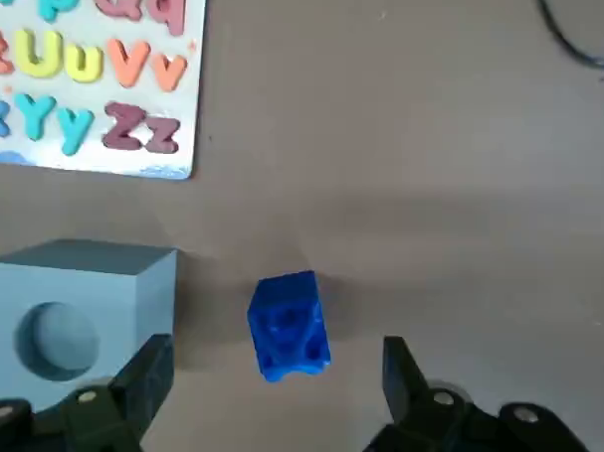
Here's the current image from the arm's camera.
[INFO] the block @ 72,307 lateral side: Left
